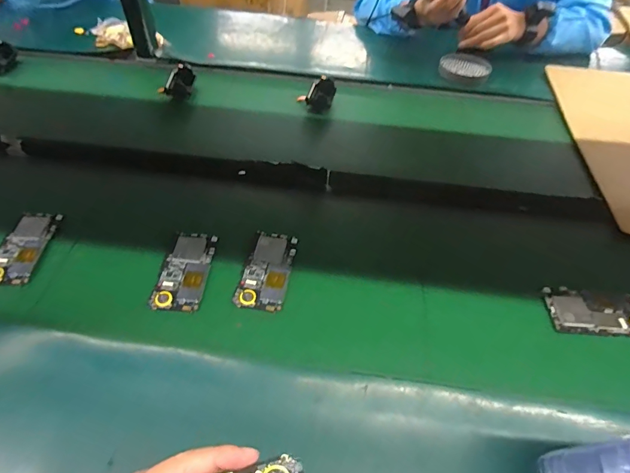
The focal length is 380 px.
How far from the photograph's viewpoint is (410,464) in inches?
15.42

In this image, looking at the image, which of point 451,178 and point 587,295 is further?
point 451,178

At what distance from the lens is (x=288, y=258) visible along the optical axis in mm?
540

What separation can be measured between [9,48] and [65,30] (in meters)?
0.388

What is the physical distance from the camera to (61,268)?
0.516m

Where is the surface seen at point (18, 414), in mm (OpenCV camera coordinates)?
(-309, 185, 387)

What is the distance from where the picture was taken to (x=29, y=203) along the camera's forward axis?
68.9cm

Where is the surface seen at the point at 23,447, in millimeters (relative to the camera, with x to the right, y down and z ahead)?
(-294, 212, 375)

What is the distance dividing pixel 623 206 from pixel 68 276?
33.77 inches

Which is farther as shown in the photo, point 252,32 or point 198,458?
point 252,32

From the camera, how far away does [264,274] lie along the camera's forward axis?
1.705ft

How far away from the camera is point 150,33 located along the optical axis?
826 millimetres

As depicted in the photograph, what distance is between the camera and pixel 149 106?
30.73 inches

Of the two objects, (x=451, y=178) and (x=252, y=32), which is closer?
(x=451, y=178)

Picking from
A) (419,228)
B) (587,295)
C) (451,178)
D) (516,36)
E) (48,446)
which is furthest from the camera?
(516,36)

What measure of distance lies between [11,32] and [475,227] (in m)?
1.270

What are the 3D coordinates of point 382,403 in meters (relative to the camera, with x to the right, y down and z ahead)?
(0.072, 0.179, 0.414)

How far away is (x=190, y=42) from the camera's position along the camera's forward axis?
39.71 inches

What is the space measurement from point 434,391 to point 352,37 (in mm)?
910

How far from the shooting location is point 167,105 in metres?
0.778

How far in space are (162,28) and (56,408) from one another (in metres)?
0.986

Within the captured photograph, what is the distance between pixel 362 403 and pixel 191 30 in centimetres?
105.4

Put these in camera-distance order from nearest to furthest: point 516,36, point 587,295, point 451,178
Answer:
point 587,295, point 451,178, point 516,36
